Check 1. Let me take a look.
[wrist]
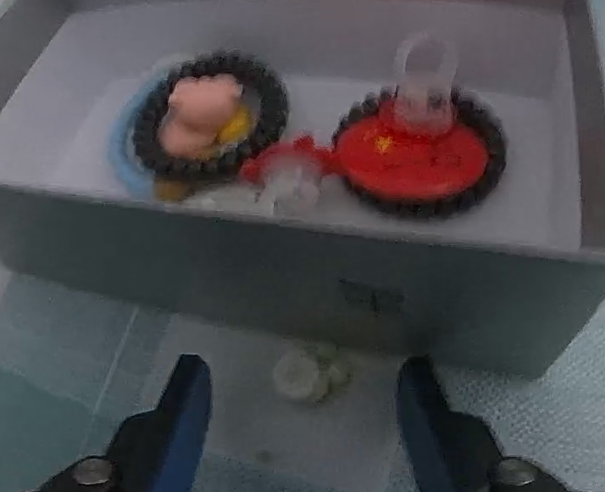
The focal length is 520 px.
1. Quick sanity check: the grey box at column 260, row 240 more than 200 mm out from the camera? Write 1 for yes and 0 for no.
0
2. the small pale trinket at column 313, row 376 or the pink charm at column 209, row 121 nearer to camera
The small pale trinket
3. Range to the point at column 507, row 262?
74 mm
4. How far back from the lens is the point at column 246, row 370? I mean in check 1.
136 mm
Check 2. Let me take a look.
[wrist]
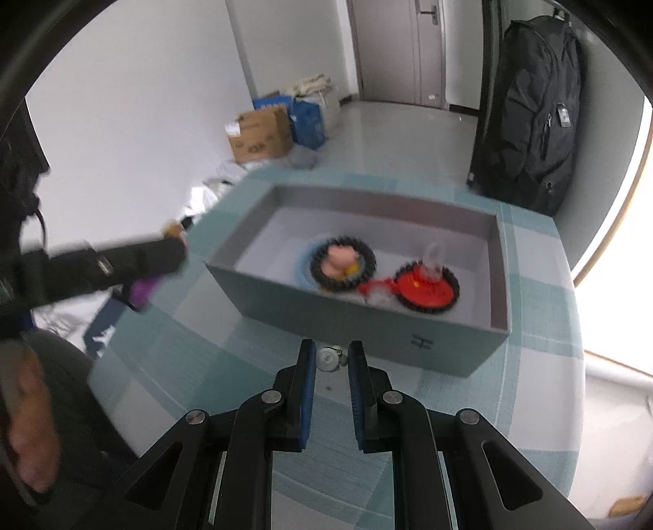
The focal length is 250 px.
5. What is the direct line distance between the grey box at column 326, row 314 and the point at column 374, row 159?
1260 mm
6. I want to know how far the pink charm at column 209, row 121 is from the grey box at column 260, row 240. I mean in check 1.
87 mm
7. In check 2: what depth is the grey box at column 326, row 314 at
135 mm
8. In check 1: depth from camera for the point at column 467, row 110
151 mm
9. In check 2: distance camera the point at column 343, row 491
110 mm
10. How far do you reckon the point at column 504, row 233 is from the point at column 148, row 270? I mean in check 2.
291 mm
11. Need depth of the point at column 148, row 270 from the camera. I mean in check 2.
79 mm
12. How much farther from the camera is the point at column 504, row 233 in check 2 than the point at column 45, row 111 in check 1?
39 mm
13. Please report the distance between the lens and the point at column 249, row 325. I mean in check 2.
190 mm
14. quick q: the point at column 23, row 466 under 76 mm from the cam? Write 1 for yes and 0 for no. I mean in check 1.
0
